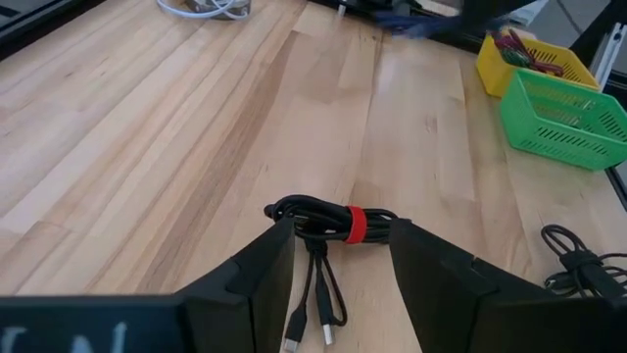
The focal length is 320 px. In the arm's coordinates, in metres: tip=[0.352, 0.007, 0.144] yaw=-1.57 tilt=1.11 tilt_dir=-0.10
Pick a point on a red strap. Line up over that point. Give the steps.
Red strap: at (358, 226)
Spot straight below the gripper: (286, 352)
Error right in the image ≈ 0.046 m
Error up in the image ≈ 0.083 m
Image right, in the arm's axes = (cos(yaw), sin(yaw)) = (cos(-1.57), sin(-1.57)) = (0.001, -1.000)
Image up, in the arm's axes = (-sin(yaw), cos(yaw)) = (1.000, 0.001)
Move = error right × image right + error up × image up = 0.046 × (0.001, -1.000) + 0.083 × (1.000, 0.001) = (0.083, -0.046) m
Goal = tip + move = (0.352, 0.007) + (0.083, -0.046) = (0.435, -0.039) m
Length of the move = √(0.083² + (-0.046)²) = 0.095 m
Already lined up (within 0.02 m)? 0.095 ≥ 0.02, so no
